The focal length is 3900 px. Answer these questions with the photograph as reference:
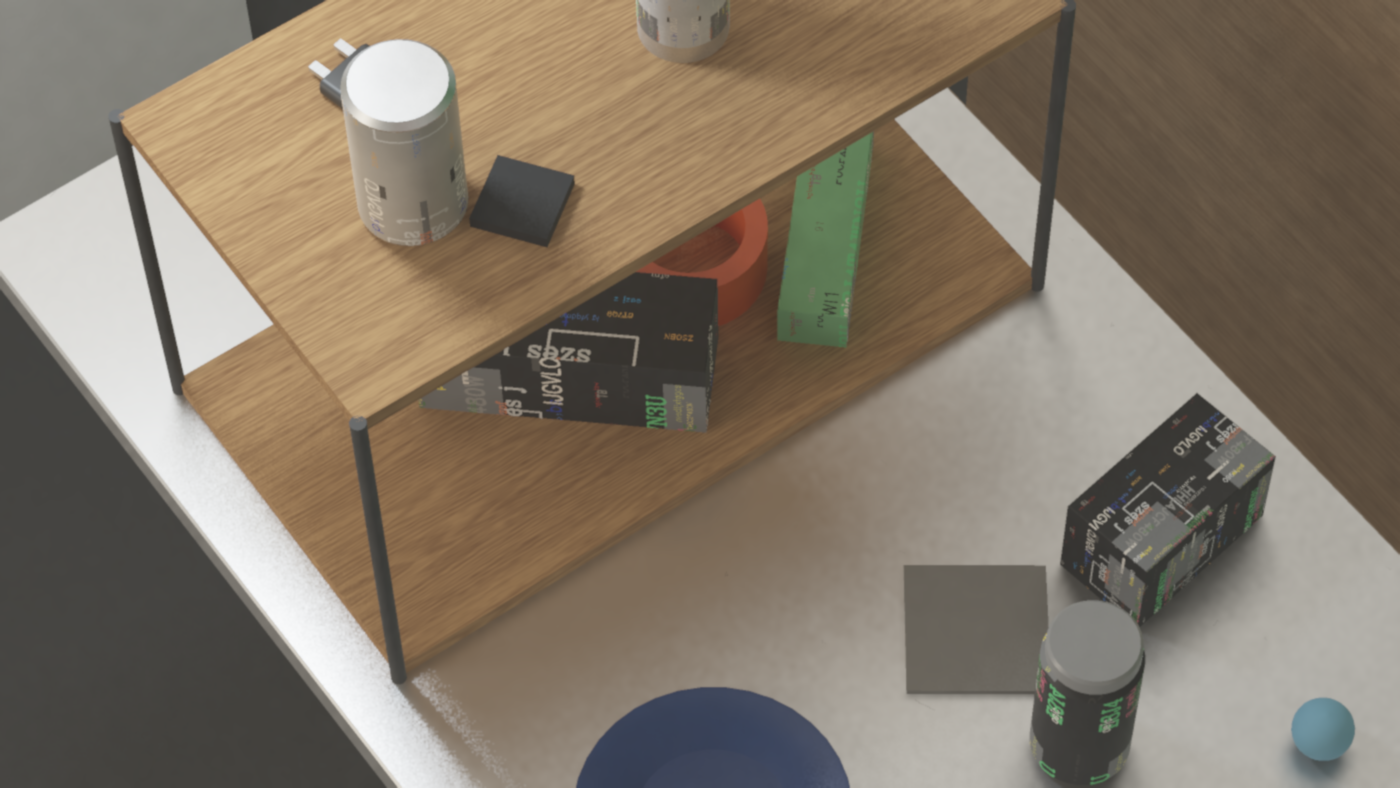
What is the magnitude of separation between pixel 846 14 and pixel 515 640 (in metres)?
0.461

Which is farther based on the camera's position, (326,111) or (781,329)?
(781,329)

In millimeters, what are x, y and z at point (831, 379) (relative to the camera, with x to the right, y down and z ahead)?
(88, -10, 2607)

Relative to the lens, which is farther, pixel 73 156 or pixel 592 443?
pixel 73 156

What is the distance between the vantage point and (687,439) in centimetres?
258.3

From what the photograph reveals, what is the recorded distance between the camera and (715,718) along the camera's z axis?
8.109 feet

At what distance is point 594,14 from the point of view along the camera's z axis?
240.1 cm

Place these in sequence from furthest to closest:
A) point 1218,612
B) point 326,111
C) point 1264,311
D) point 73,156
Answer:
point 73,156, point 1264,311, point 1218,612, point 326,111

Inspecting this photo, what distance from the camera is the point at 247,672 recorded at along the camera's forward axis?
3406 mm

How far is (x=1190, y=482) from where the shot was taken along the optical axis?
248.7 centimetres

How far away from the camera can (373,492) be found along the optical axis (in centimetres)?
230.1

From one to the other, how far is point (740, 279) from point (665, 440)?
4.70 inches

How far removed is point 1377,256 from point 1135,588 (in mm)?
622

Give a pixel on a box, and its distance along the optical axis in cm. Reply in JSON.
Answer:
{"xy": [607, 360], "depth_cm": 252.9}

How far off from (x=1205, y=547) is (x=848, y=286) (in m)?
0.298

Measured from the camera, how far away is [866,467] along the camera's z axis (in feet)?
8.479

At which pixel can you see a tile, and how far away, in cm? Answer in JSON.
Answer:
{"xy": [522, 201], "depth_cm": 231.5}

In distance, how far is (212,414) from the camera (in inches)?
102.26

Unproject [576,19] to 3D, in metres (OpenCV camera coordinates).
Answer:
(-0.076, -0.231, 2.399)
